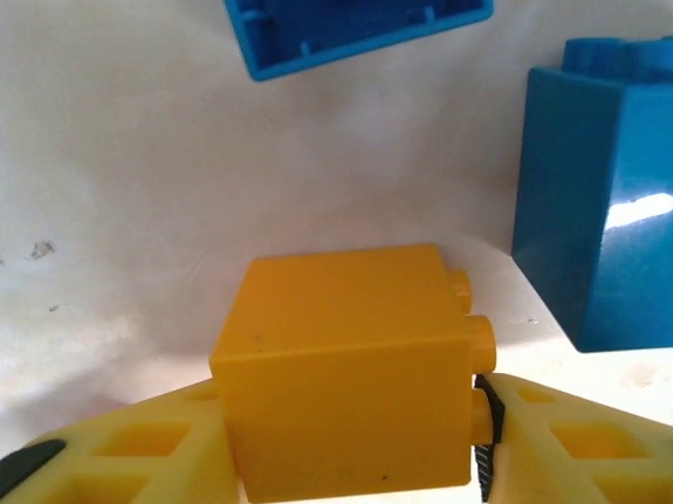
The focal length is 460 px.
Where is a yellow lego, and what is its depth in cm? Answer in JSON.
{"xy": [347, 354], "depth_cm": 6.6}
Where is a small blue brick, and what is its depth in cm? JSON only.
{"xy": [308, 4], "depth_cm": 7.3}
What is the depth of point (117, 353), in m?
0.103
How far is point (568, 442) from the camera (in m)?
0.070
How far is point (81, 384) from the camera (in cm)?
10.6
